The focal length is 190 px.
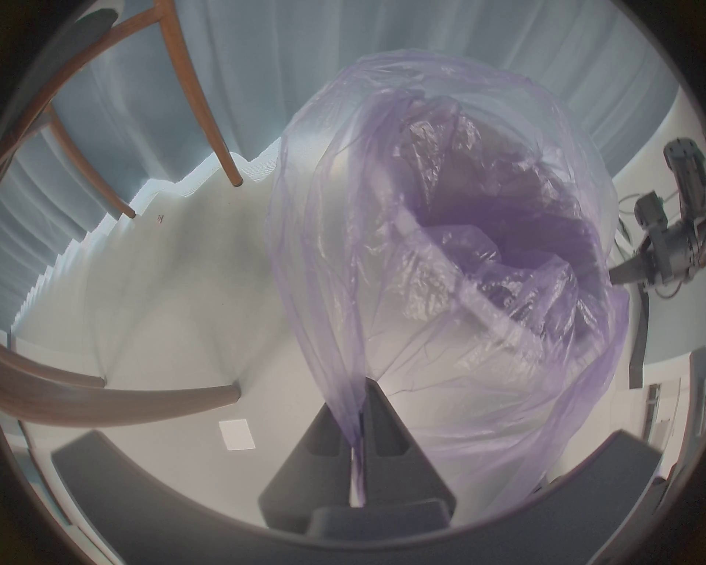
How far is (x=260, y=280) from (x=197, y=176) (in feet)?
1.247

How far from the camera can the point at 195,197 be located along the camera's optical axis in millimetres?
348

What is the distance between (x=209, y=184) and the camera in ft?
1.191

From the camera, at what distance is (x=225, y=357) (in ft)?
0.839

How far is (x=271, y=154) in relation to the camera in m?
0.410

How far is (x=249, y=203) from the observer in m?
0.352

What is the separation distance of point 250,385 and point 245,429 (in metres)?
0.075

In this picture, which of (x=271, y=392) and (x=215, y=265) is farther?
(x=215, y=265)

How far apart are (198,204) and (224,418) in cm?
43.8

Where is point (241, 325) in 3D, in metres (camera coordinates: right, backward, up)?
(-0.179, -0.275, -0.067)

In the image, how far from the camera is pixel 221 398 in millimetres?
186

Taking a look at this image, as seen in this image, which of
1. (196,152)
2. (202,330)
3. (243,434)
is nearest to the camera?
(243,434)

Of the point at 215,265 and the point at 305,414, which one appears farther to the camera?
the point at 215,265

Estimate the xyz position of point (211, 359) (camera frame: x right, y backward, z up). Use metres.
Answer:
(-0.228, -0.251, -0.122)

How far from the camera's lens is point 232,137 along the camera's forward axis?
307 mm

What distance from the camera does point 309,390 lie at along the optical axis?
10.05 inches

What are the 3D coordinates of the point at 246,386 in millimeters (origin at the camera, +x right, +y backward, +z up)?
(-164, -246, -157)

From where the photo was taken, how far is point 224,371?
248mm

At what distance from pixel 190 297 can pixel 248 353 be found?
0.512 feet

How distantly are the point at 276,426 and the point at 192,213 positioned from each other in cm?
45.5

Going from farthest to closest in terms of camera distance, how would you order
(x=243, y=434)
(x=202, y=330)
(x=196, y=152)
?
(x=196, y=152)
(x=202, y=330)
(x=243, y=434)

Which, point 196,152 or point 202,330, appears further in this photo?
point 196,152

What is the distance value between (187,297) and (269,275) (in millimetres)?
166
